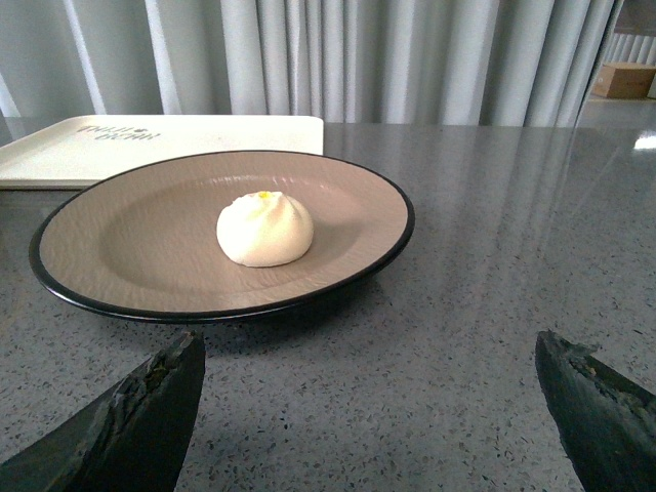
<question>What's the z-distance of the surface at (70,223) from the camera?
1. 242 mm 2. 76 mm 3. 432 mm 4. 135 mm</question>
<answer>1</answer>
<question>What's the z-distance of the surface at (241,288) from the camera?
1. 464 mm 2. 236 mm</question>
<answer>2</answer>
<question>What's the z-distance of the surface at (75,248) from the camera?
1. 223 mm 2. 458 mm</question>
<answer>1</answer>
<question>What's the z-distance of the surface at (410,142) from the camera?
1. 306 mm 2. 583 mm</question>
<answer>2</answer>
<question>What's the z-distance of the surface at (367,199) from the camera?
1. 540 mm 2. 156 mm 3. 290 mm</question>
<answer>3</answer>
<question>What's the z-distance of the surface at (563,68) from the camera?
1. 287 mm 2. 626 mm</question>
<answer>2</answer>
